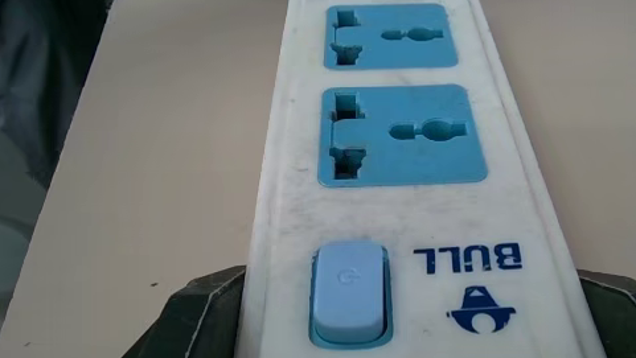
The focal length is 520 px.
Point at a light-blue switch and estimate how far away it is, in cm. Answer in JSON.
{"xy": [347, 296], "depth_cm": 7.7}
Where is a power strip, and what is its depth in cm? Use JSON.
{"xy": [406, 181], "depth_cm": 9.7}
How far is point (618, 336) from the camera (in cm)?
7.5
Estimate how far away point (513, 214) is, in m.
0.09
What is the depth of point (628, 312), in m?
0.07
